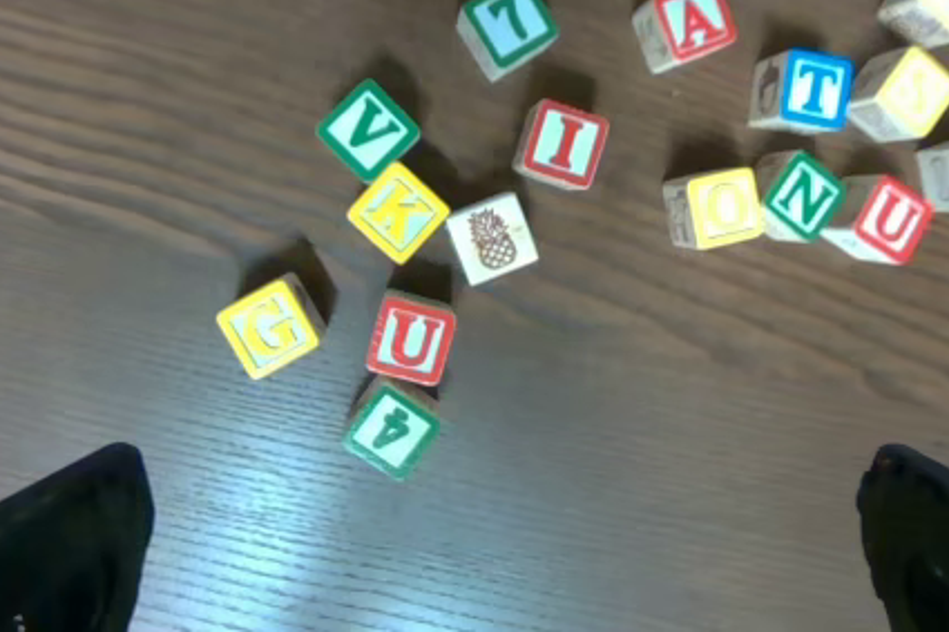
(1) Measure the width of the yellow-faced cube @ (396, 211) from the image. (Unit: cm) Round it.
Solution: approximately 3 cm
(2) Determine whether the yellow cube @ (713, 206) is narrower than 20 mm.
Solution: no
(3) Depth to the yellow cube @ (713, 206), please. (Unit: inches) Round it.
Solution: approximately 12 in
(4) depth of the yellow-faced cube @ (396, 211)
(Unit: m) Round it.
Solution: approximately 0.29 m
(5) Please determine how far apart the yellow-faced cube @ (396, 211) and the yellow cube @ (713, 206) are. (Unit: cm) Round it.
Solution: approximately 13 cm
